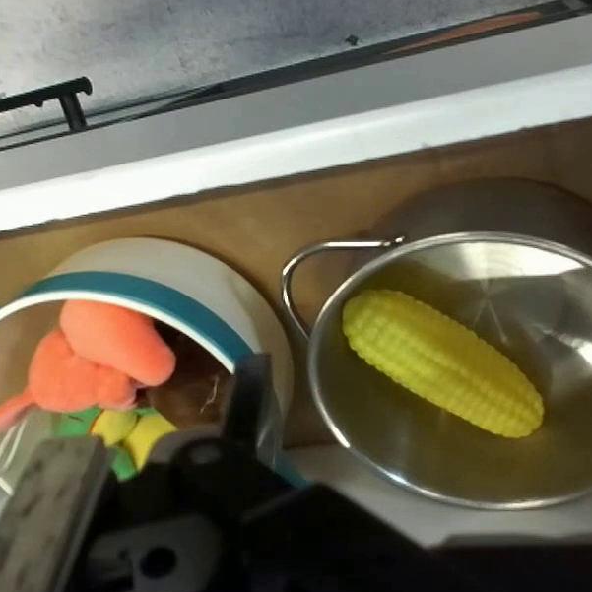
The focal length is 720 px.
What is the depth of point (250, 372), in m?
0.14
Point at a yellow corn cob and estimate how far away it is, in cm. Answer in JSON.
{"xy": [413, 344], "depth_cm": 27.3}
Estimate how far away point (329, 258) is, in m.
0.29
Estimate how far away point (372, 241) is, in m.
0.26
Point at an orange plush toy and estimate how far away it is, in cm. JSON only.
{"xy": [105, 356], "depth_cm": 26.1}
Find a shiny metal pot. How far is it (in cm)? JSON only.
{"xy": [544, 242], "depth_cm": 21.8}
